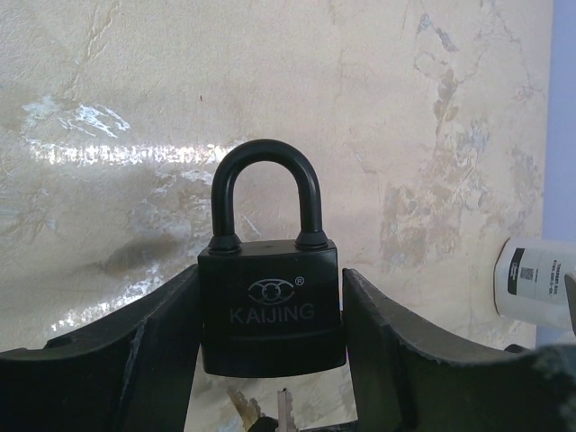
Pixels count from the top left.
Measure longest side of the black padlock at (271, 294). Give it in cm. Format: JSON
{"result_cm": 8.8}
